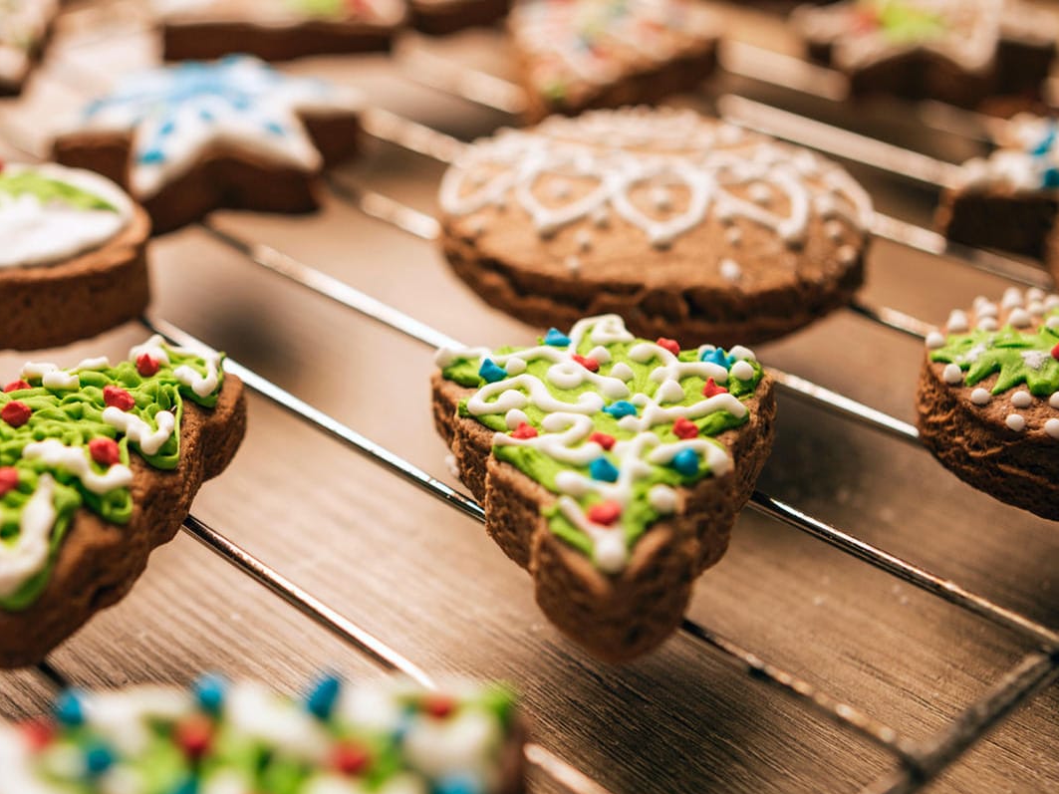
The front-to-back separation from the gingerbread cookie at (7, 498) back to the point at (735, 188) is 75 millimeters.
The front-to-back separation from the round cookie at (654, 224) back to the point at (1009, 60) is 98 millimeters.
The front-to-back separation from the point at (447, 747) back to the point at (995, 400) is 65 millimeters.
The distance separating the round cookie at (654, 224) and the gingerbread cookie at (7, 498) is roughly 126 millimeters.
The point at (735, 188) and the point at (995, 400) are 68 millimeters apart.
